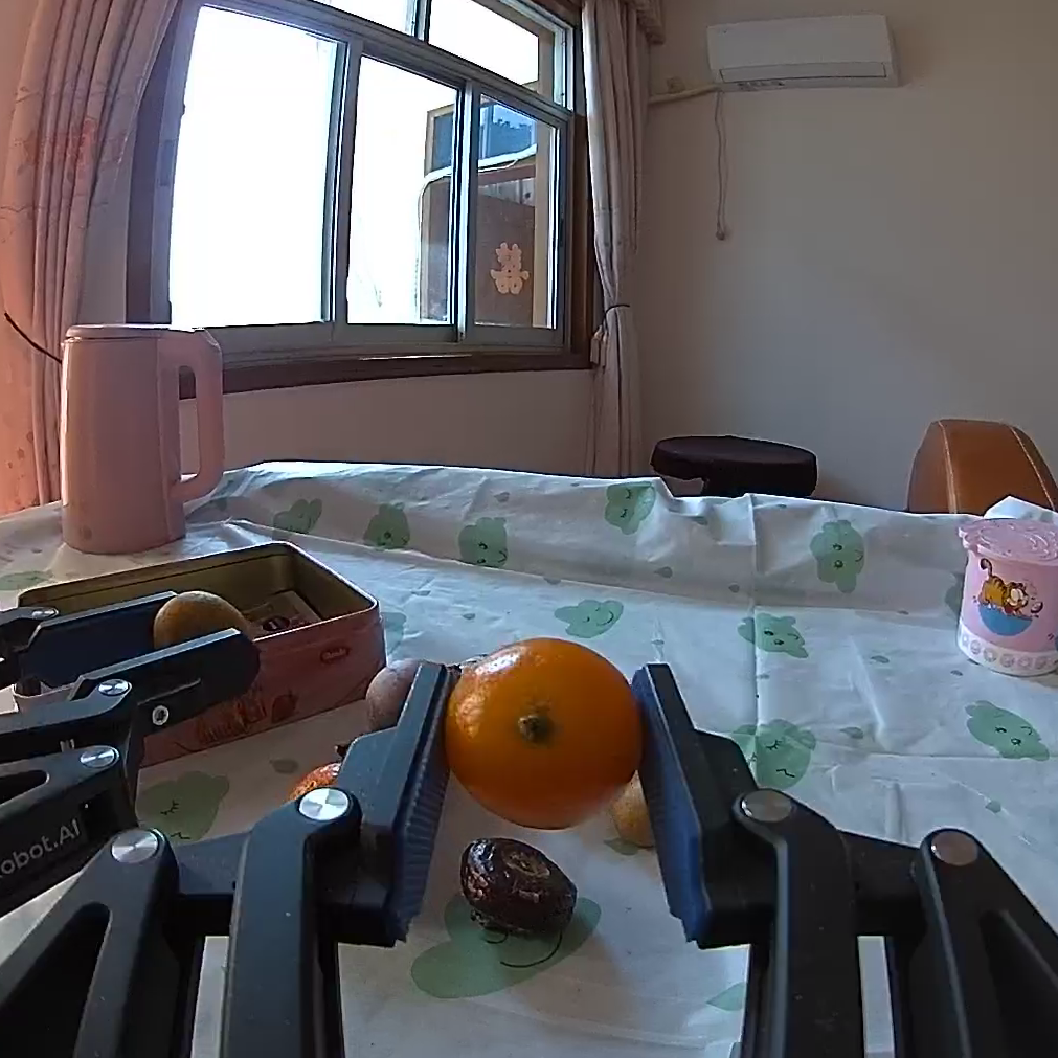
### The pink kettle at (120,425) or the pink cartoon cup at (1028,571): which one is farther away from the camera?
Probably the pink kettle.

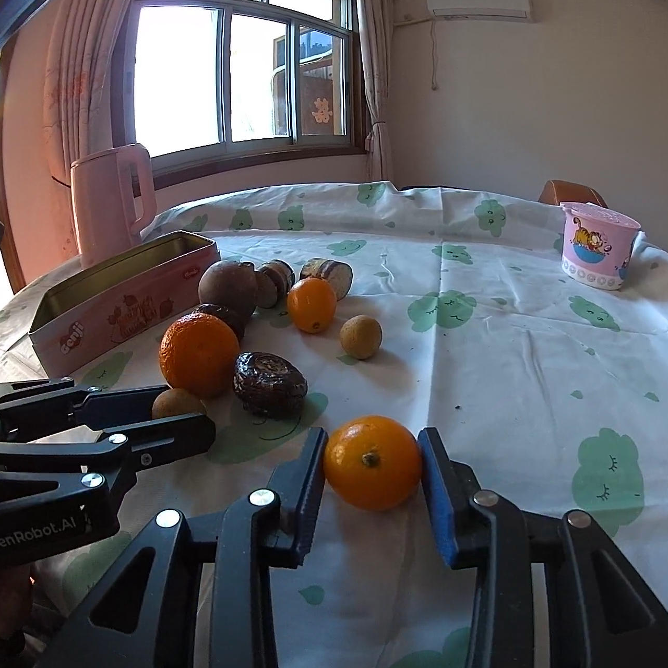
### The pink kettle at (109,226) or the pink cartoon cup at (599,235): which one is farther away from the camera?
Probably the pink kettle.

